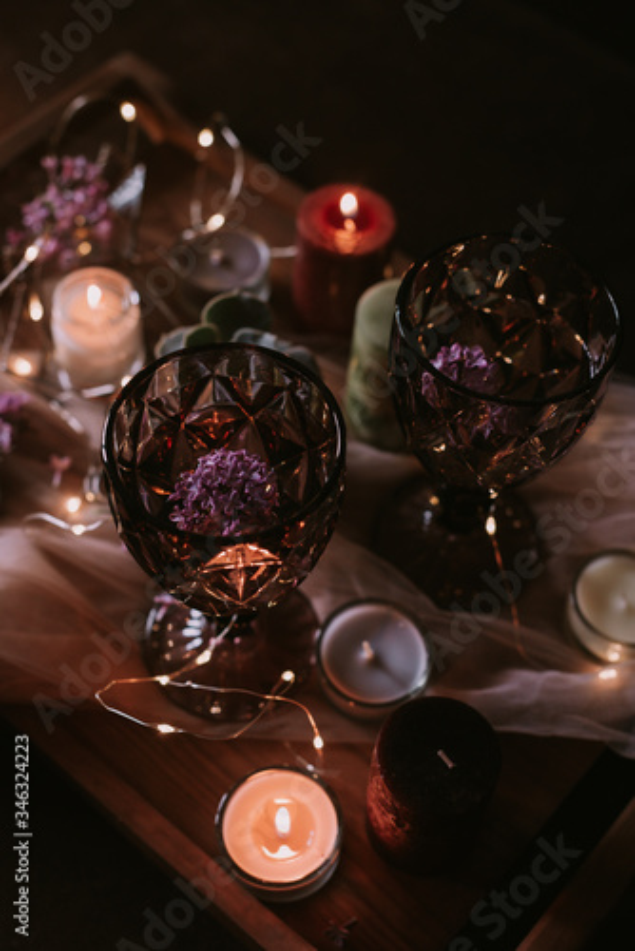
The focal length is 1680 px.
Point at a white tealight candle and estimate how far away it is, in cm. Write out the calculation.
Pixel: (280, 834)
Opposite edges: (263, 771), (299, 896)
Size in the image = sqrt((299 - 263)**2 + (896 - 771)**2) = 130 px
Actual size ~ 4.9 cm
Depth = focal length * actual size / size in the image = 1680 * 4.9 / 130 = 63.3 cm
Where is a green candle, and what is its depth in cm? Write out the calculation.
Pixel: (373, 369)
Opposite edges: (371, 444), (375, 284)
Size in the image = sqrt((375 - 371)**2 + (444 - 284)**2) = 160 px
Actual size ~ 6.7 cm
Depth = focal length * actual size / size in the image = 1680 * 6.7 / 160 = 70.3 cm
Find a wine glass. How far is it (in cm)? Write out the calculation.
Pixel: (225, 510)
Opposite edges: (221, 347), (232, 716)
Size in the image = sqrt((232 - 221)**2 + (716 - 347)**2) = 369 px
Actual size ~ 13.4 cm
Depth = focal length * actual size / size in the image = 1680 * 13.4 / 369 = 61.0 cm
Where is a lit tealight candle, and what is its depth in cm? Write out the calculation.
Pixel: (339, 253)
Opposite edges: (318, 329), (356, 185)
Size in the image = sqrt((356 - 318)**2 + (329 - 185)**2) = 149 px
Actual size ~ 6.6 cm
Depth = focal length * actual size / size in the image = 1680 * 6.6 / 149 = 74.4 cm
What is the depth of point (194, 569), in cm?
57.1
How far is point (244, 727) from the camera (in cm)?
65.3
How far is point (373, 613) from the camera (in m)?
0.67
